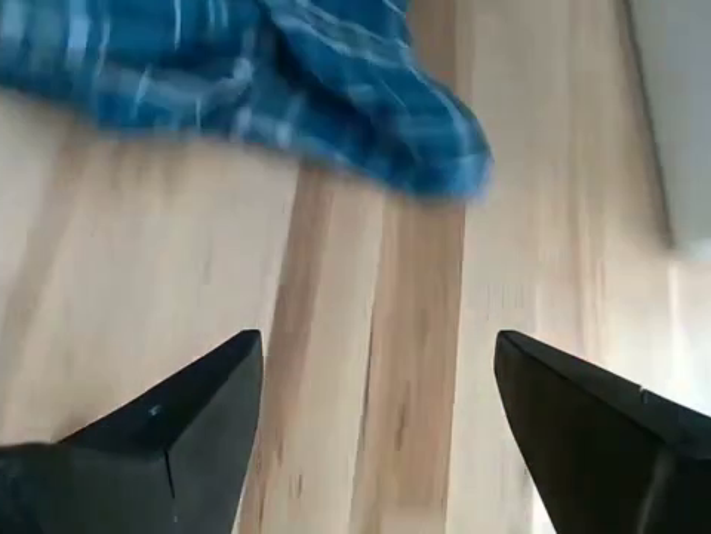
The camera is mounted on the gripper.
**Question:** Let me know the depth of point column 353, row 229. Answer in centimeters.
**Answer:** ~22.4 centimeters

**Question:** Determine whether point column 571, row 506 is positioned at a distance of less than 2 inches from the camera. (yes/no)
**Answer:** No

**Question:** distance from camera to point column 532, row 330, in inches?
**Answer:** ~9.5 inches

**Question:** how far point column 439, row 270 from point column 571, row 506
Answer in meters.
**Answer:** ~0.158 meters

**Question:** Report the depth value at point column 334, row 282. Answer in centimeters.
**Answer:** ~21.5 centimeters

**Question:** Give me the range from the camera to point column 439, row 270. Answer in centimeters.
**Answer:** ~23.2 centimeters

